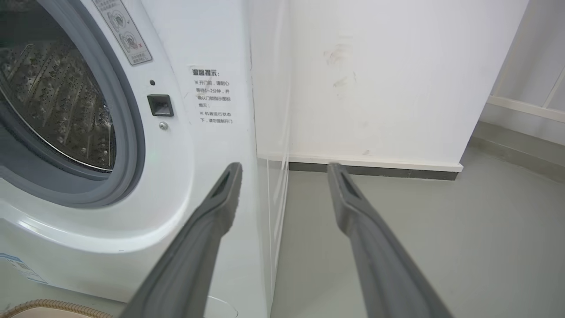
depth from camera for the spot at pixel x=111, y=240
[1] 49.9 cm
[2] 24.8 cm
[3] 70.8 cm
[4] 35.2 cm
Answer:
4
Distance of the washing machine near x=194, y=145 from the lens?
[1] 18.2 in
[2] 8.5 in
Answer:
2
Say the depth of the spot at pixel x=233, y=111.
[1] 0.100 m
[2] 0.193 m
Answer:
2
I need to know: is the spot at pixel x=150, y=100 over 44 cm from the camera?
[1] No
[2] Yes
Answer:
1
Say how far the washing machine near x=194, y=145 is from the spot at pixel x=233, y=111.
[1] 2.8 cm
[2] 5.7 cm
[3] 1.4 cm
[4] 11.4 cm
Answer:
2
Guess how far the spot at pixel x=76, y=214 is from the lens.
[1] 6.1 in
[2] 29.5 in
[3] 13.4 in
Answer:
3
